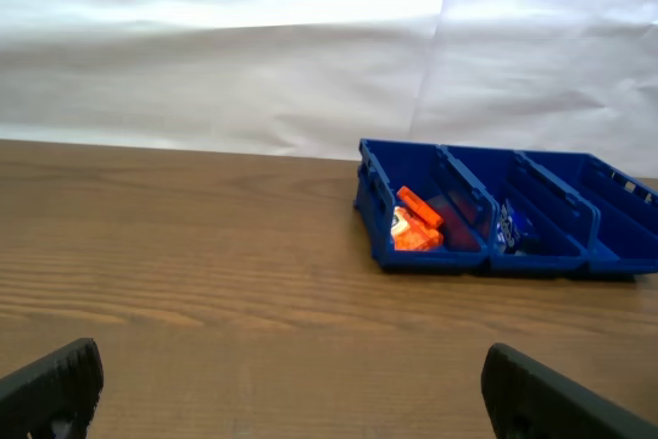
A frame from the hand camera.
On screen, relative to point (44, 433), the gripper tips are higher.
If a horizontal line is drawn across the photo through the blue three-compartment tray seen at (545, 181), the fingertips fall below it.
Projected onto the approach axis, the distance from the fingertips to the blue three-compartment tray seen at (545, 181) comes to 34 cm.
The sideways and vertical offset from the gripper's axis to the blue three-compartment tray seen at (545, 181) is 26 cm right and 8 cm down.
